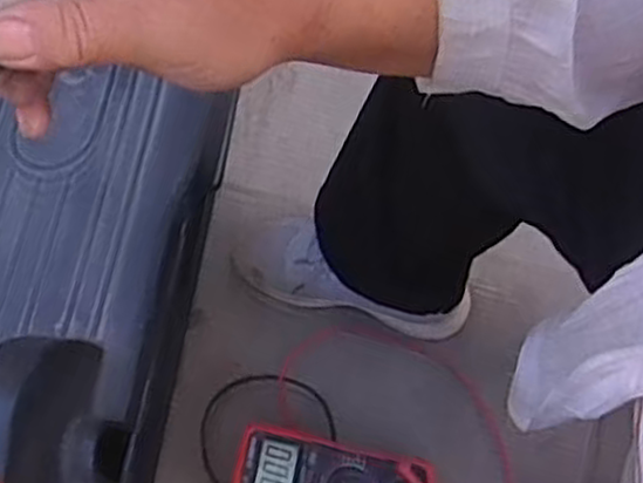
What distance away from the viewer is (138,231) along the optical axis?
648 millimetres

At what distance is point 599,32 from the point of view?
1.219 feet

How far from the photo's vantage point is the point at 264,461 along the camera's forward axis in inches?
32.24

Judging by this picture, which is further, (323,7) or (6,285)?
(6,285)

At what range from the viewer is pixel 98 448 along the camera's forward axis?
0.572m

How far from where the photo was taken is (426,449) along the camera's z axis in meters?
0.884

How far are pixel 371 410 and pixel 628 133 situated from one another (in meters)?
0.504

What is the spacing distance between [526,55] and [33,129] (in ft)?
0.683

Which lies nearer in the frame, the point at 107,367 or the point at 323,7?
the point at 323,7

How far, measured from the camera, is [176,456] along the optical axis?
0.872 metres

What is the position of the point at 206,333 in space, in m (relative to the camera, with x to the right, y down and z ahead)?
(-0.129, 0.103, 0.922)

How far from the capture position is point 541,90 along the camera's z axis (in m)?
0.380

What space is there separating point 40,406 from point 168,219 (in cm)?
17.9

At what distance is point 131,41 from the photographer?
275 millimetres

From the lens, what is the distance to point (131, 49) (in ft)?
0.908

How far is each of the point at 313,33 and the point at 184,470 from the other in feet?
2.115

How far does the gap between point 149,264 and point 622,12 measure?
1.314 feet

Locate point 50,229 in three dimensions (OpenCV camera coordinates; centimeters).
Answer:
(-22.2, -1.0, 67.4)

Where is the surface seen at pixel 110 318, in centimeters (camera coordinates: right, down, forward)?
(-15.9, 5.8, 62.1)

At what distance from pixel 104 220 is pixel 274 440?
29.8 centimetres
